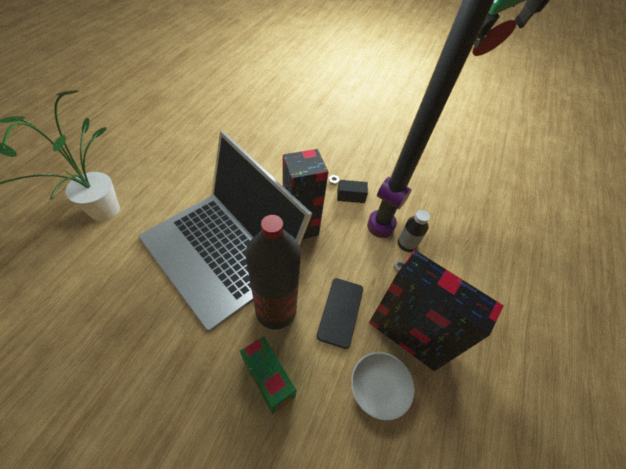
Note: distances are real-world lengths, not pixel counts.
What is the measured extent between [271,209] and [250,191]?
7.3cm

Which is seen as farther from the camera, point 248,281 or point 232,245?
point 232,245

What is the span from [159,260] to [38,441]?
1.197 ft

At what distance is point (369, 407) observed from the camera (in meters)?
0.623

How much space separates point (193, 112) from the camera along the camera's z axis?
1.086 meters

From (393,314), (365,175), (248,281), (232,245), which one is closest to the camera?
(393,314)

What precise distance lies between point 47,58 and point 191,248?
1008 millimetres

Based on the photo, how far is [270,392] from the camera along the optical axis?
1.857ft

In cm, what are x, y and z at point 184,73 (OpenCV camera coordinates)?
(-45.4, -57.0, 120.4)

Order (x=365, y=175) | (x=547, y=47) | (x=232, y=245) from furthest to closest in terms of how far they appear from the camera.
(x=547, y=47)
(x=365, y=175)
(x=232, y=245)

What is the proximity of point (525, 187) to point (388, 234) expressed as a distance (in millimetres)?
482

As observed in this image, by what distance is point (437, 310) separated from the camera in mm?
540

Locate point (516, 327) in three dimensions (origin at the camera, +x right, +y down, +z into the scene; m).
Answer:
(0.447, 0.203, 0.747)

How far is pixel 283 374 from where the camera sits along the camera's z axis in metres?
0.583

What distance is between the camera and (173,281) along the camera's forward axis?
0.739 m

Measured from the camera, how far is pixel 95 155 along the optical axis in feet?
3.109

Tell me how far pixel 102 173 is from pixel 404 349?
30.96 inches

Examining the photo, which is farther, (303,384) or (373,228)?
(373,228)

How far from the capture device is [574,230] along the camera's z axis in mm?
917

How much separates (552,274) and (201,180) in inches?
36.43

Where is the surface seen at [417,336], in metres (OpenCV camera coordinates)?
(0.194, 0.189, 0.633)

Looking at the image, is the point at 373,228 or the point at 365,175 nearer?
the point at 373,228

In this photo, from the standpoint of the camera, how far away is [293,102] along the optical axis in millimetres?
1154
